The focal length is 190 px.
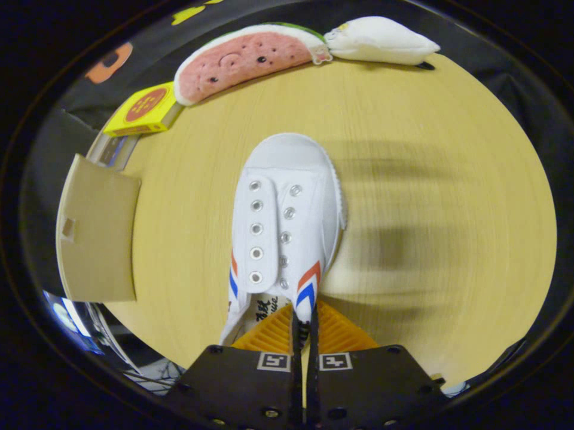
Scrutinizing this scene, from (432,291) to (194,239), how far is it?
259 mm

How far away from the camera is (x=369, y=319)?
132mm

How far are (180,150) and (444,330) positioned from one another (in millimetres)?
451

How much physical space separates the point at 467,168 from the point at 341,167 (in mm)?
142

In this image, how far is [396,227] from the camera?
144 mm

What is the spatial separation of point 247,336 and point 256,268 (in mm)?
56

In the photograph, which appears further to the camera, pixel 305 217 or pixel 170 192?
pixel 170 192

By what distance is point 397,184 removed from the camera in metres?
0.152

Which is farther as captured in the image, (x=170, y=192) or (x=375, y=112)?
(x=170, y=192)

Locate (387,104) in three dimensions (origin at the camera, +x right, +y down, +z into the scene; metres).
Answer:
(0.119, -0.162, 0.179)

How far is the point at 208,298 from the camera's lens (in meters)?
0.190

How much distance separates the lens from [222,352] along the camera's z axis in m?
0.063

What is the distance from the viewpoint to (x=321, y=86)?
0.219 m

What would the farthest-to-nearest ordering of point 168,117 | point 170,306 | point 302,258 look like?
point 168,117
point 170,306
point 302,258

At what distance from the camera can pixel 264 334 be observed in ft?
0.298

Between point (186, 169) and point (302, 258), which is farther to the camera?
point (186, 169)

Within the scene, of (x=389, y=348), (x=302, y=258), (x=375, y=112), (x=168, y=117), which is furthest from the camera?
(x=168, y=117)

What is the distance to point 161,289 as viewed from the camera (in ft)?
0.722

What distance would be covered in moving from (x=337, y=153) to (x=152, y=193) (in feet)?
0.980

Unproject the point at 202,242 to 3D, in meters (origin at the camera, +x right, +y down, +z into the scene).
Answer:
(-0.098, 0.036, 0.207)

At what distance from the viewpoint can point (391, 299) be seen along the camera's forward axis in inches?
5.13

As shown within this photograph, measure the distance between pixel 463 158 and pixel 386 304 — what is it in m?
0.192

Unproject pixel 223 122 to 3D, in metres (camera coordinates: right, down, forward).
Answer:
(-0.104, -0.165, 0.256)
